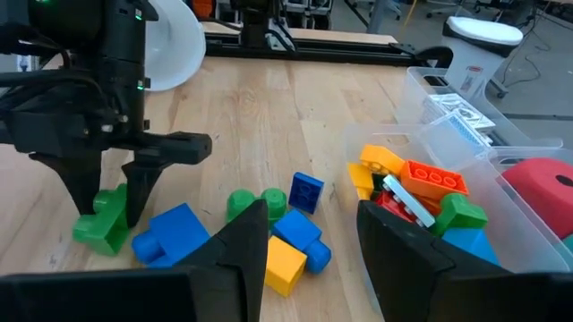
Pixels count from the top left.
Is the yellow block seen at (285, 258) leftward or rightward of the gripper? Left
I'm the arm. In my wrist camera, how far is the green block seen at (462, 215) above or below where I'm pointing in cm? Down: 8.5 centimeters
So is the slim blue studded brick seen at (307, 186) closer to the fingertips, or the orange block seen at (385, 164)? The slim blue studded brick
In the direction the fingers point, how far is the yellow block seen at (285, 258) ahead of the jaws in cm? 11.2 centimeters
Moving forward 30 centimeters along where it's aimed, does the hand stay short of the green block seen at (462, 215)? No
